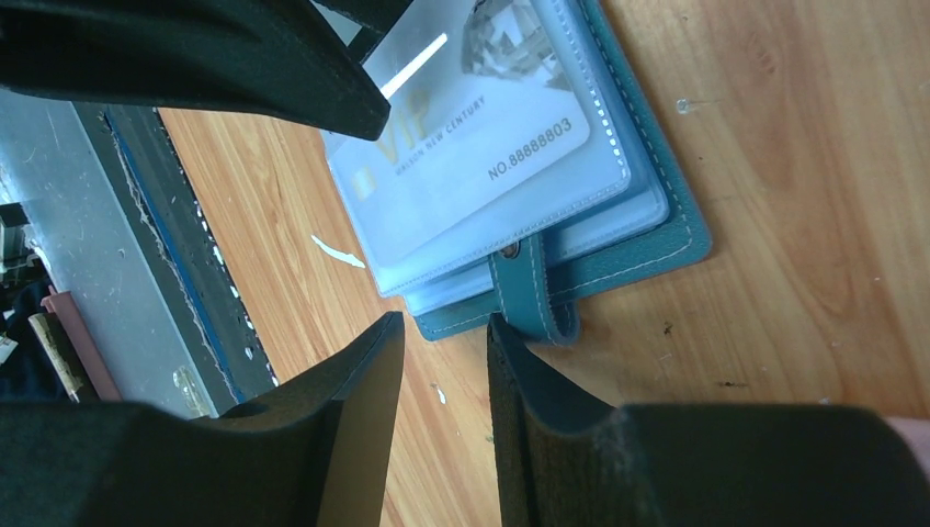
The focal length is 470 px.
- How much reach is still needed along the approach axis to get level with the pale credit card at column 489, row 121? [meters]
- Around 0.017 meters to go.
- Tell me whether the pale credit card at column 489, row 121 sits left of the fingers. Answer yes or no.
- no
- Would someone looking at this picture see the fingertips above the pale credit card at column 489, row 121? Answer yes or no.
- No.
